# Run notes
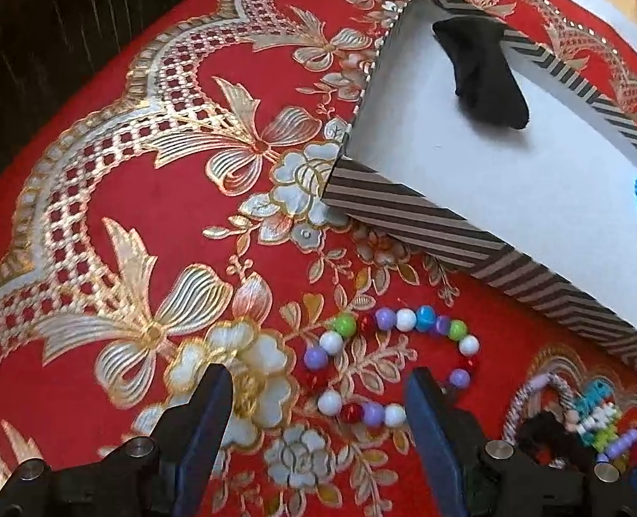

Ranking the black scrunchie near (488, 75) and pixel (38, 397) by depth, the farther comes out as the black scrunchie near (488, 75).
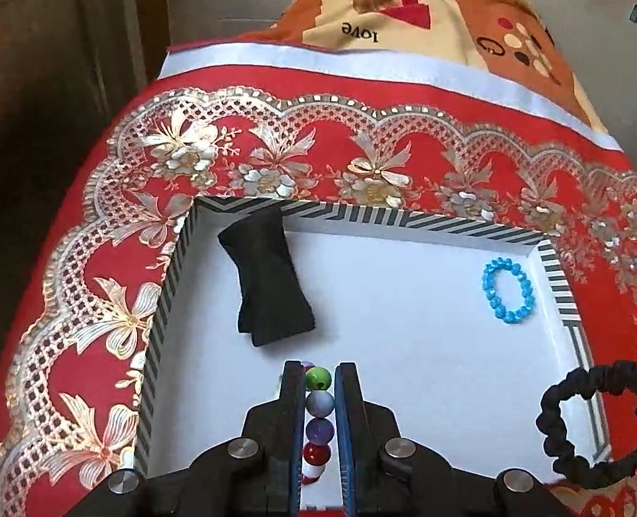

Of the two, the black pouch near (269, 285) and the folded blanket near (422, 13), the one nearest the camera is the black pouch.
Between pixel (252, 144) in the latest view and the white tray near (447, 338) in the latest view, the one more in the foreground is the white tray near (447, 338) in the latest view.
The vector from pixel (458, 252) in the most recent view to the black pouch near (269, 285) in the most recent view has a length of 186 mm.
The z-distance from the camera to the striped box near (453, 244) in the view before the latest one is 162 mm.
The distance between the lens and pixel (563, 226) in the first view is 216 mm.
